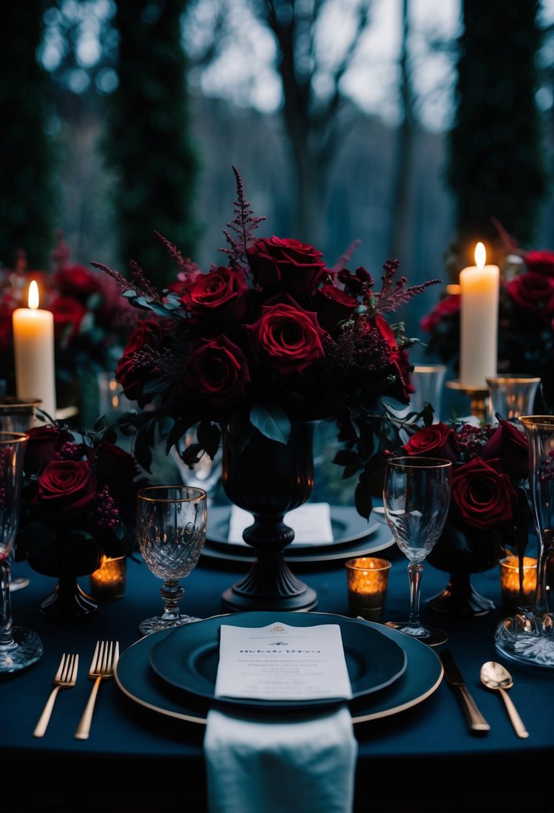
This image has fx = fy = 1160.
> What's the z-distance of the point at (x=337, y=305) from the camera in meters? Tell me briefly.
The point at (x=337, y=305) has a depth from the camera of 1.4 meters.
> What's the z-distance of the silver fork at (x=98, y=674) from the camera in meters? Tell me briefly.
The silver fork at (x=98, y=674) has a depth from the camera of 1.2 meters.
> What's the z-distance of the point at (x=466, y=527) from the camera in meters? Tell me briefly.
The point at (x=466, y=527) has a depth from the camera of 1.4 meters.
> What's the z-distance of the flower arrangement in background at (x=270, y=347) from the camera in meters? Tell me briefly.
The flower arrangement in background at (x=270, y=347) has a depth from the camera of 1.3 meters.
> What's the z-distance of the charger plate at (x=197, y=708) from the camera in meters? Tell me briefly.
The charger plate at (x=197, y=708) has a depth from the camera of 1.1 meters.
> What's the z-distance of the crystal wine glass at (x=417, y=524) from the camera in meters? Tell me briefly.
The crystal wine glass at (x=417, y=524) has a depth from the camera of 1.3 meters.
